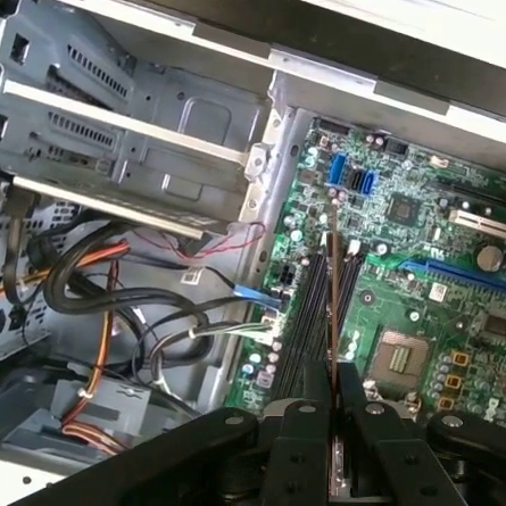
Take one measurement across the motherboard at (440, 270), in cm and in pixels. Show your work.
Real size ≈ 19.1 cm
Opposite edges: (404, 404), (470, 164)
Apparent size = √((470 − 404)² + (404 − 164)²) = 249 px
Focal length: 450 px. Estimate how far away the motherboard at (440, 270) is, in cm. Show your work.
Distance from the camera = focal length × real size / apparent size = 450 × 19.1 / 249 = 34.5 cm
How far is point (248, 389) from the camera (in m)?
0.343
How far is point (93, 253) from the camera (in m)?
0.285
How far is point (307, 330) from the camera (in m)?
0.337
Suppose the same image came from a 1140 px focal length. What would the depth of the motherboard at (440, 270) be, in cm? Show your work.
Distance from the camera = focal length × real size / apparent size = 1140 × 19.1 / 249 = 87.4 cm
